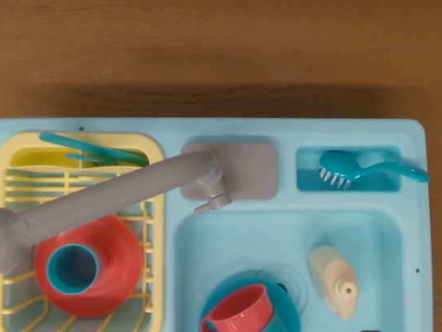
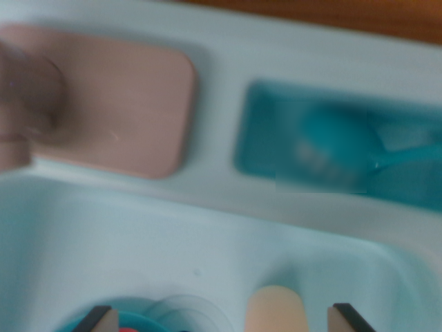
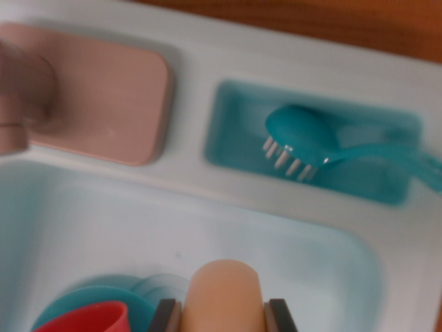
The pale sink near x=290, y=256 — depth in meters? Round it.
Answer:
0.25m
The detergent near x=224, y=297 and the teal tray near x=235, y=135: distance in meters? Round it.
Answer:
0.11m
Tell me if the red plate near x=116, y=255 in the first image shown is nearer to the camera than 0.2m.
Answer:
No
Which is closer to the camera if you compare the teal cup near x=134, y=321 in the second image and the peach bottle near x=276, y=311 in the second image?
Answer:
The peach bottle
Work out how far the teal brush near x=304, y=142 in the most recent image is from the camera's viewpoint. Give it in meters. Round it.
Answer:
0.20m
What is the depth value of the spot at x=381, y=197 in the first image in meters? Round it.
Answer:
0.43m
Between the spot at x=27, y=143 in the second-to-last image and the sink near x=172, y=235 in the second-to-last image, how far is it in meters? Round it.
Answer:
0.12m
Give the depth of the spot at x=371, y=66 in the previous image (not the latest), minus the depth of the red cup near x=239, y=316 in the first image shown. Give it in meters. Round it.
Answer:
-0.26m
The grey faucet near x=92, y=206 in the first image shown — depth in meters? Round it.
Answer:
0.25m
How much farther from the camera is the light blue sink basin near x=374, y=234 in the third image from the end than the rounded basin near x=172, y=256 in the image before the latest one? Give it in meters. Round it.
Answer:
0.26m
